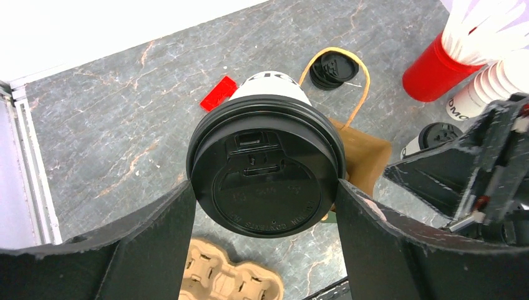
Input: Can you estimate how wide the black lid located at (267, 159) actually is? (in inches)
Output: 3.2 in
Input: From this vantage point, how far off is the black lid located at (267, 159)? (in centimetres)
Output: 12.8 cm
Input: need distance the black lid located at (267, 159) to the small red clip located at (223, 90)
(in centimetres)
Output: 53.8 cm
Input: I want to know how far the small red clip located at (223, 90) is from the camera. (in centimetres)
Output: 63.5 cm
